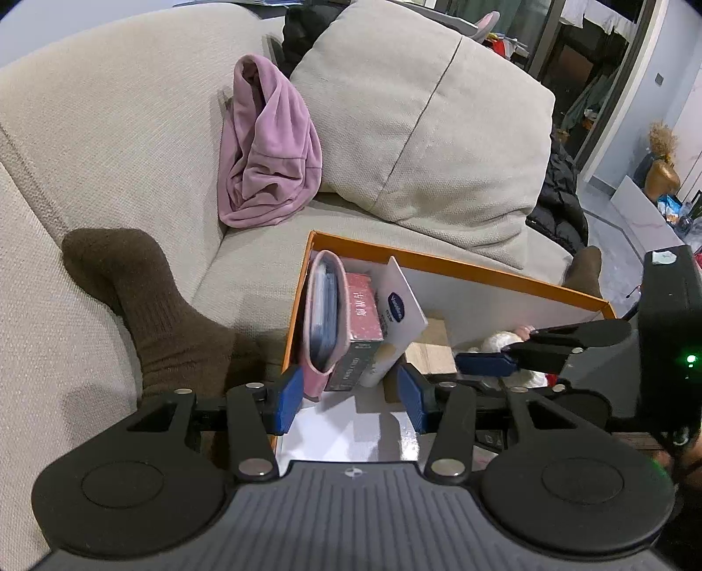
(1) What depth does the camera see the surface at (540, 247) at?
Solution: 0.500 m
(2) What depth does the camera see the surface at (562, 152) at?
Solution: 0.564 m
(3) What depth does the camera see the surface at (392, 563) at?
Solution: 0.036 m
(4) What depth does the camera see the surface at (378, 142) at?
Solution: 0.390 m
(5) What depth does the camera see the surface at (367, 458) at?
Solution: 0.243 m
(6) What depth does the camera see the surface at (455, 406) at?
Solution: 0.086 m
